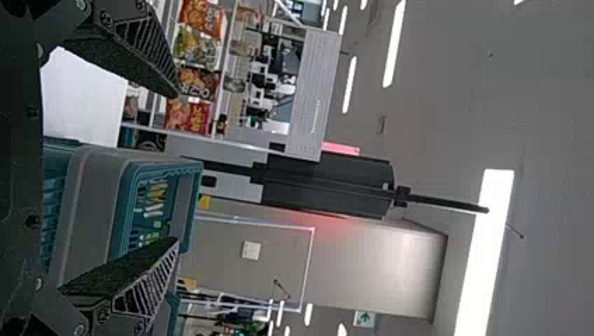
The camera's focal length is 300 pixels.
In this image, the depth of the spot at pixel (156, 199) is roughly 0.567 m.
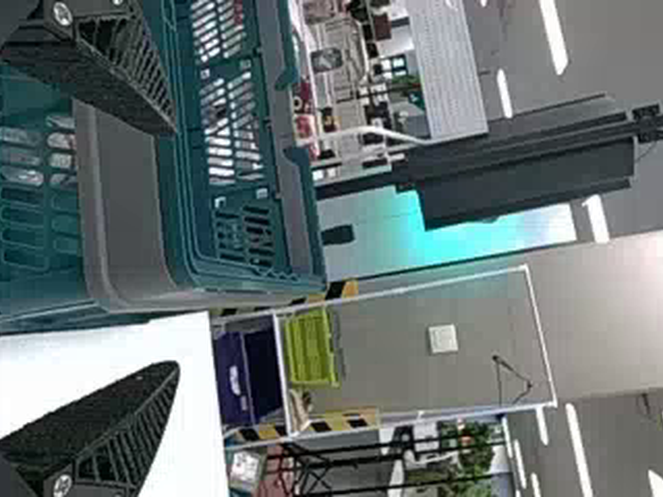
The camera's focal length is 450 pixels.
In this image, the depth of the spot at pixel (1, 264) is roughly 0.289 m.
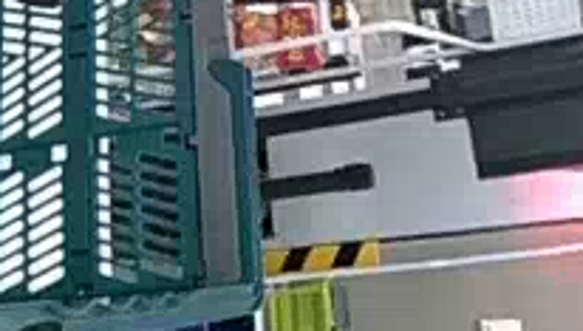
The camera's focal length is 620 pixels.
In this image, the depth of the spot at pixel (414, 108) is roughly 1.378 m.
